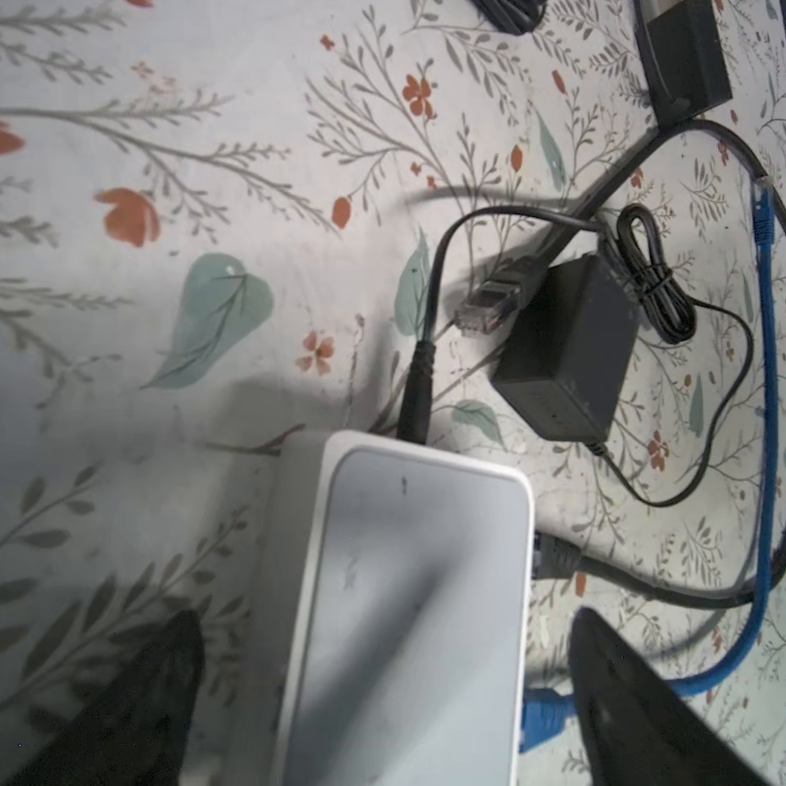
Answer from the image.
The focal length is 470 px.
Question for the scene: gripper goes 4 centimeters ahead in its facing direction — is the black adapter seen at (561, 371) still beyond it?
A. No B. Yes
B. Yes
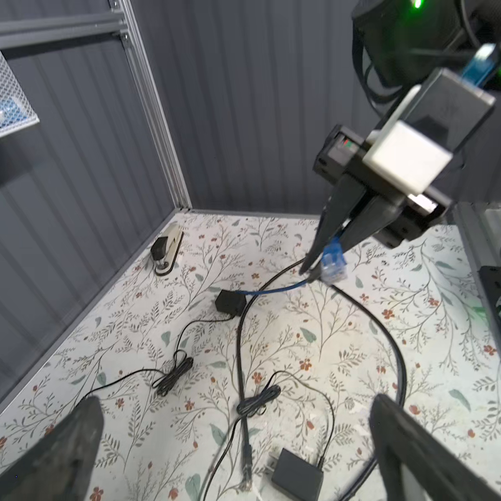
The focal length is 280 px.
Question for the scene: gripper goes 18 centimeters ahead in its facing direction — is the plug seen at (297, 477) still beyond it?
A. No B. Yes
A. No
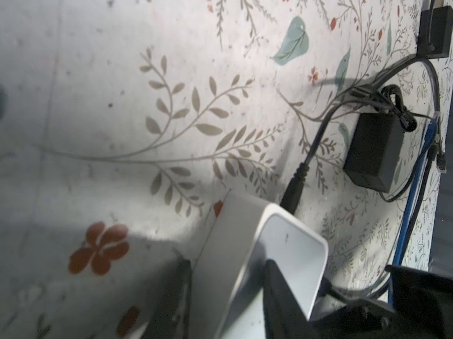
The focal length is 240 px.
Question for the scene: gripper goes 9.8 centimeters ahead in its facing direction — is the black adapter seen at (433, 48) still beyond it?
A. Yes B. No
A. Yes
